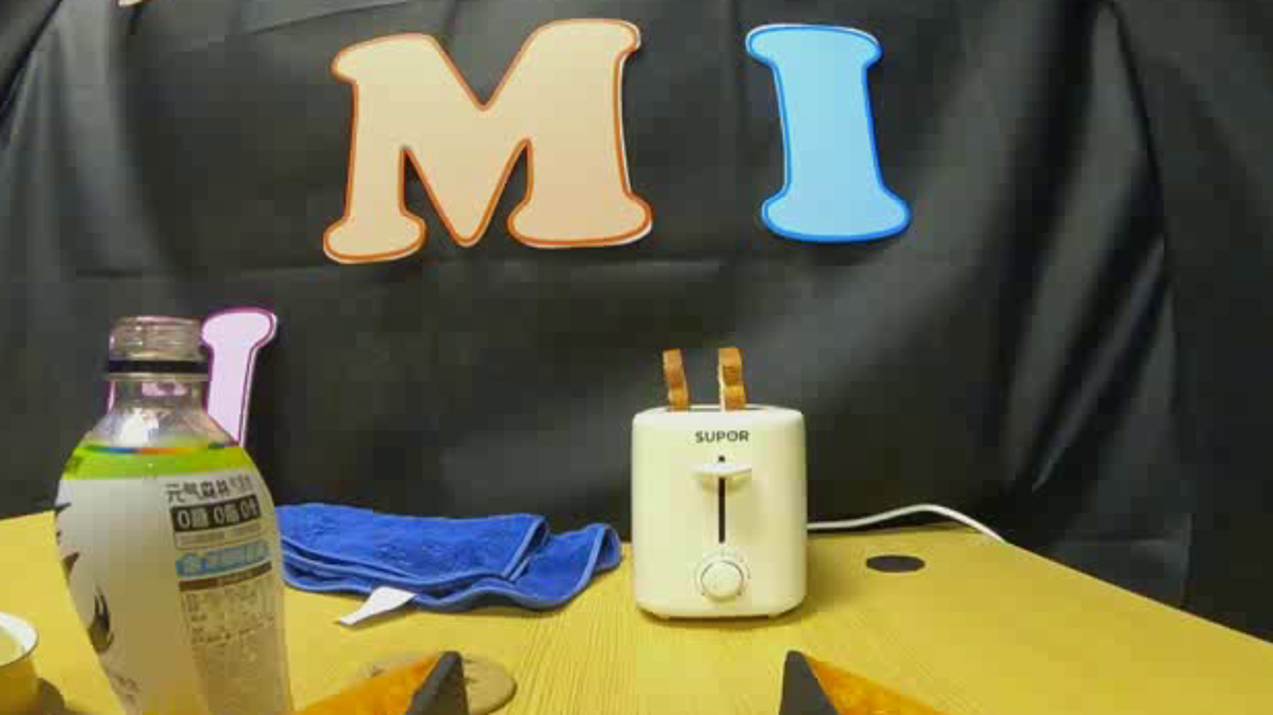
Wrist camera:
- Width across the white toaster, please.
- Around 12.7cm across.
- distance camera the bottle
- About 12.6cm.
